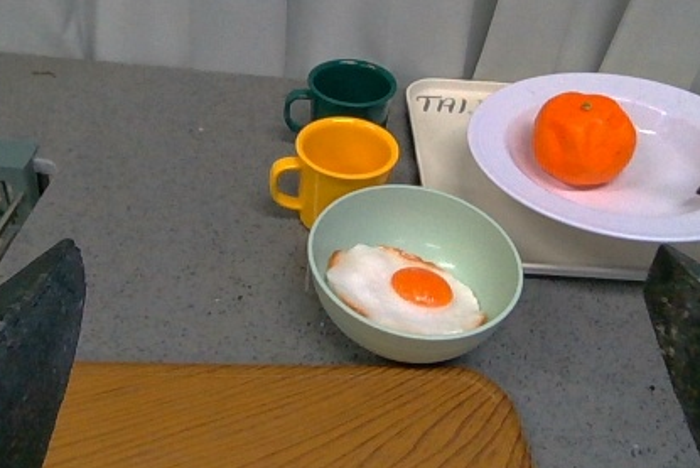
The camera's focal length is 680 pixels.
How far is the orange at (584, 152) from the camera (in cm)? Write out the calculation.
Physical size: about 7.0 cm
Edge pixels: (584, 95), (584, 186)
Size in pixels = 186 - 95 = 91 px
Distance from the camera = focal length * physical size / size in pixels = 680 * 7.0 / 91 = 52.3 cm
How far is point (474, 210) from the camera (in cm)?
45.6
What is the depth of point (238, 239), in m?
0.509
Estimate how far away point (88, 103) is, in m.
0.664
